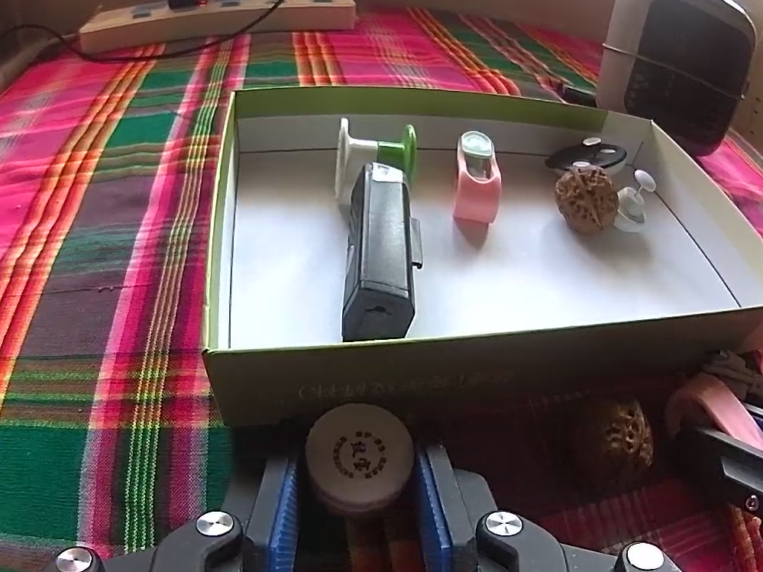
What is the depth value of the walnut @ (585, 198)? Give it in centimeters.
Roughly 18.5 cm.

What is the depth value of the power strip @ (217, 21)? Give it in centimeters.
Roughly 34.1 cm.

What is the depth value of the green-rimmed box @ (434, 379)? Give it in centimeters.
Roughly 12.0 cm.

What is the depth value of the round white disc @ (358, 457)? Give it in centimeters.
Roughly 10.7 cm.

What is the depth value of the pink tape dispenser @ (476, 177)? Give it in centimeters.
Roughly 18.8 cm.

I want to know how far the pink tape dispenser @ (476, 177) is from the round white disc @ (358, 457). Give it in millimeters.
My estimate is 132 mm.

